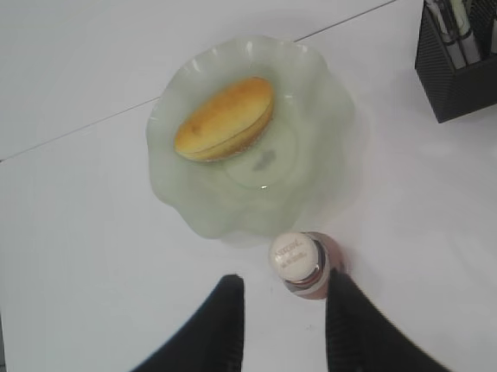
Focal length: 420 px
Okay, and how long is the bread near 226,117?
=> Approximately 116 millimeters.
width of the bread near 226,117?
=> That'd be about 62 millimeters.
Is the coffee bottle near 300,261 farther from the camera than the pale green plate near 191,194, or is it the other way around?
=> The pale green plate is deeper.
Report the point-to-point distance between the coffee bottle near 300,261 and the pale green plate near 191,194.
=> Somewhere around 206 millimeters.
